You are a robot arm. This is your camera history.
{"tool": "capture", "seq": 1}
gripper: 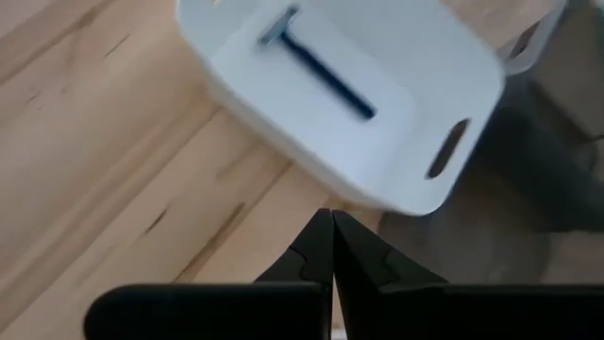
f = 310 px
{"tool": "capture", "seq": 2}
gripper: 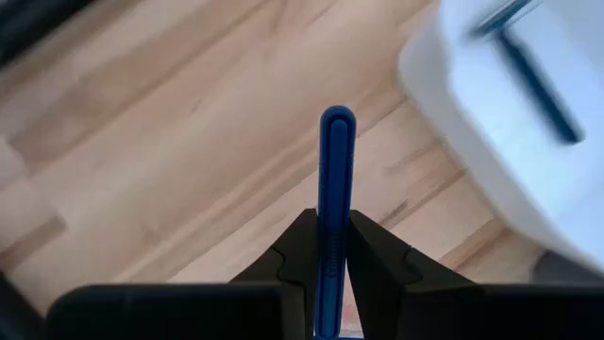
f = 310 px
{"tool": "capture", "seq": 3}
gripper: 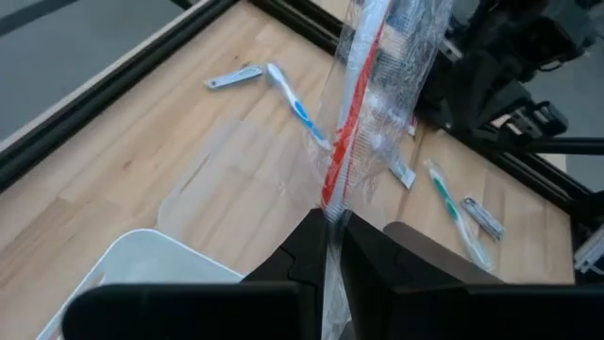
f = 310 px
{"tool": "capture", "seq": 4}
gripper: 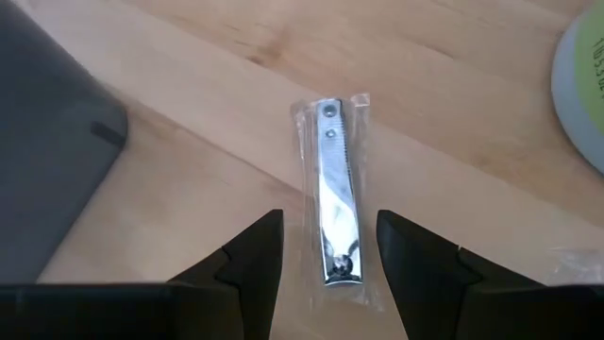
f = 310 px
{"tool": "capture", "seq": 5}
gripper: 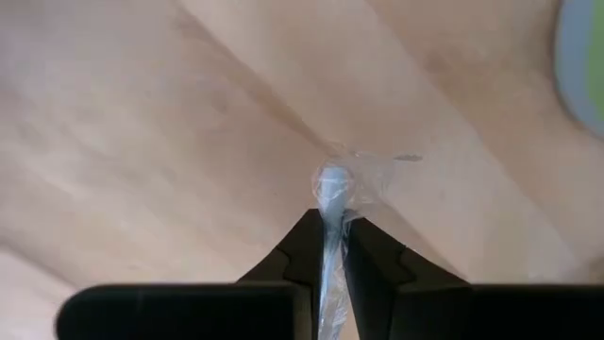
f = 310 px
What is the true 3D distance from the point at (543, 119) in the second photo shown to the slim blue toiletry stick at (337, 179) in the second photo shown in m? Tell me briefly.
Approximately 0.222 metres.
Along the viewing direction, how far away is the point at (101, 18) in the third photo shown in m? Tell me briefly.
1.425 metres from the camera.
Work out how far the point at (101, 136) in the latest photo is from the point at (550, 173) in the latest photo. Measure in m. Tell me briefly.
Roughly 0.188 metres.
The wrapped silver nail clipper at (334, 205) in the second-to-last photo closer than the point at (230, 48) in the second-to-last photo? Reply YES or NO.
YES
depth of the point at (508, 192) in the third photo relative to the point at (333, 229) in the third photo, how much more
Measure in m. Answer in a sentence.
Depth difference is 0.440 metres.
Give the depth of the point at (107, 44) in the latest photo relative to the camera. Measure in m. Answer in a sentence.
It's 0.109 metres away.
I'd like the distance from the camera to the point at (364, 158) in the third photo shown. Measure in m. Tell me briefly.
Somewhere near 0.105 metres.
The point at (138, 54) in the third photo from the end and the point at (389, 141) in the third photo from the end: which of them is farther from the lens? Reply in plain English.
The point at (138, 54) in the third photo from the end.
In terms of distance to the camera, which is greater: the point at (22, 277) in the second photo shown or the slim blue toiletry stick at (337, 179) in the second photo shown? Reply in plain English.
Looks like the point at (22, 277) in the second photo shown.
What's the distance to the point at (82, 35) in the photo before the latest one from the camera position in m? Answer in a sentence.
I'd estimate 0.168 metres.
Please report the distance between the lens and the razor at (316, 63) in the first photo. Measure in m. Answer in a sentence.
I'd estimate 0.259 metres.
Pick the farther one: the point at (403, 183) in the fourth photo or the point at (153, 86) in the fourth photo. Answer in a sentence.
That would be the point at (153, 86) in the fourth photo.
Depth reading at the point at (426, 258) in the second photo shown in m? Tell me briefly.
0.069 metres, roughly.
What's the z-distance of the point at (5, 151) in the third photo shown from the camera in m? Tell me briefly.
Looks like 0.289 metres.
